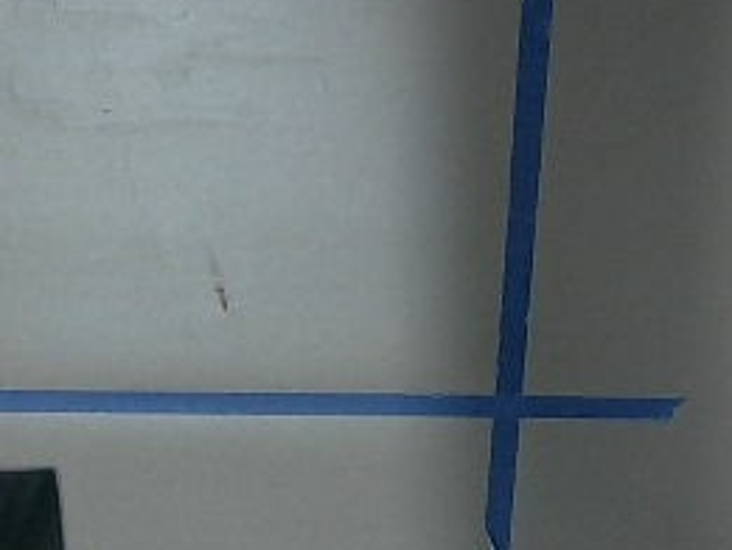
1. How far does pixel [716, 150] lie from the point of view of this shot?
It's about 0.424m away.
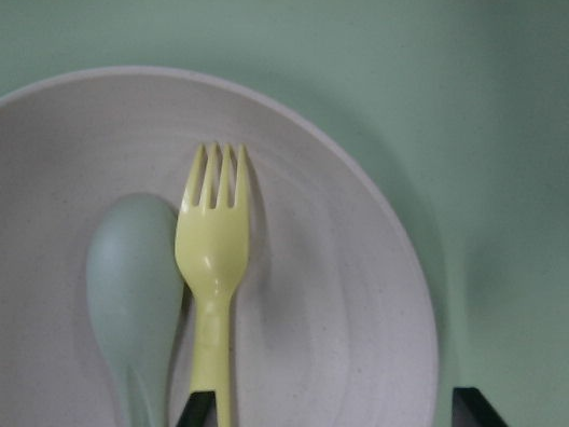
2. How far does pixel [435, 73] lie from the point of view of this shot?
It's about 0.186m away.
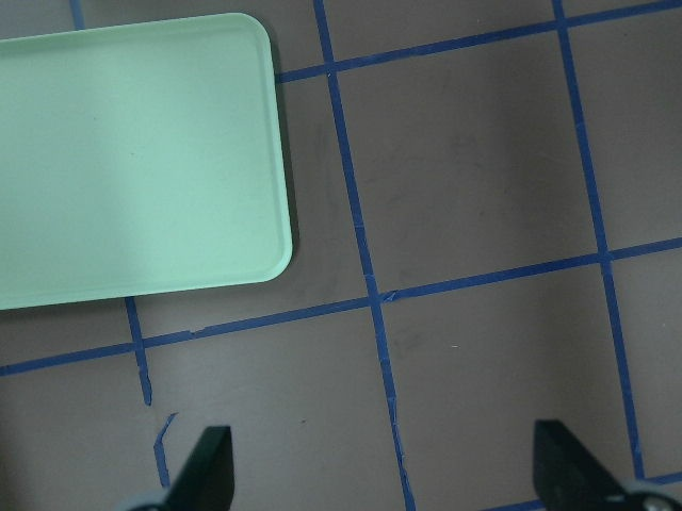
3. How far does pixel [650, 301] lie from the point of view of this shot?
It's about 0.501m away.
